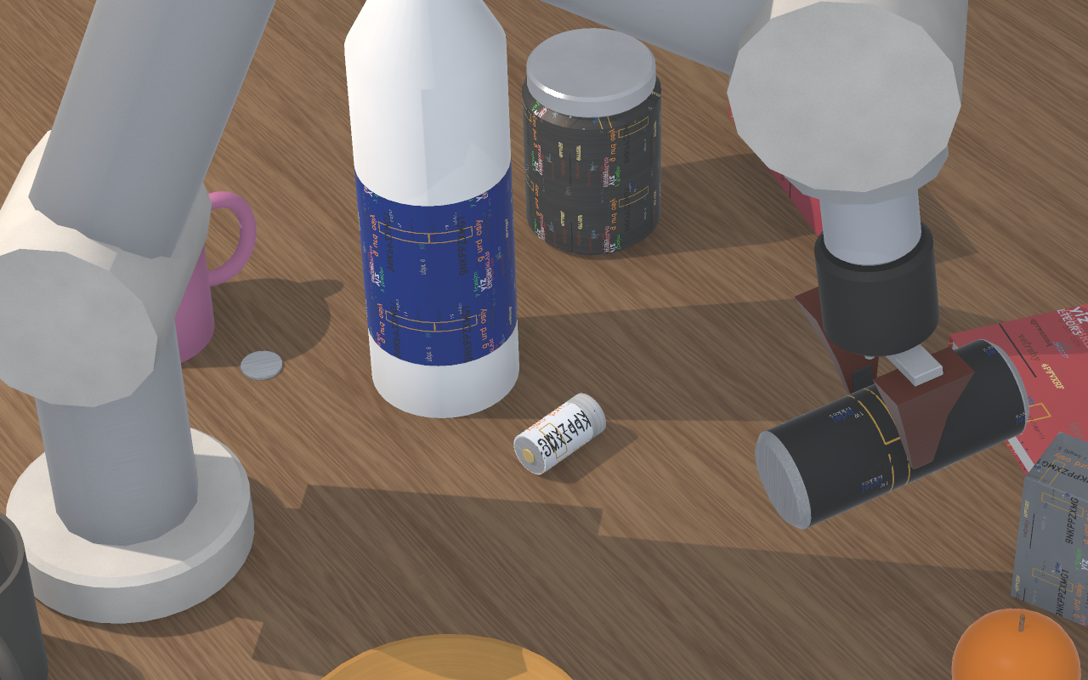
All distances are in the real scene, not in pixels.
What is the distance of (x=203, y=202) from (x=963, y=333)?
47.5 centimetres

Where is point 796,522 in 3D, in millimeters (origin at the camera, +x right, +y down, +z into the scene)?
(126, 91, 1383)

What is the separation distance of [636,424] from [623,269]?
0.478 feet

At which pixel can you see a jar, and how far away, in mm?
[592,141], 1667 mm

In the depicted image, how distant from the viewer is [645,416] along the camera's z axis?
1612 mm

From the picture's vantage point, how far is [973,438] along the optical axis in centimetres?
139.2

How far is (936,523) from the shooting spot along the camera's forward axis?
1537 millimetres

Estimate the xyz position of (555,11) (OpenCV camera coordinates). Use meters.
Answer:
(0.008, -0.231, 1.944)

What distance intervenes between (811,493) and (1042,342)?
0.317m

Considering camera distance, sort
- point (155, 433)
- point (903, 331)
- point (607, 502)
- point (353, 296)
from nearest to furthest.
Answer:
point (903, 331) < point (155, 433) < point (607, 502) < point (353, 296)

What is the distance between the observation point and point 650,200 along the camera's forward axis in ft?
5.638

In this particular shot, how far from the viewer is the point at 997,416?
1392mm

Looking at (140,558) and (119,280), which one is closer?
(119,280)

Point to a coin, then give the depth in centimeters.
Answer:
(261, 365), 165.3 centimeters

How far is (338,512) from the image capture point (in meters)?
1.555

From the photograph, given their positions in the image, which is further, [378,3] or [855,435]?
[378,3]

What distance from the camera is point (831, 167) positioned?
4.058 feet

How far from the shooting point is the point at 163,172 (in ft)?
4.351

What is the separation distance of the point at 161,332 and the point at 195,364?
282 millimetres
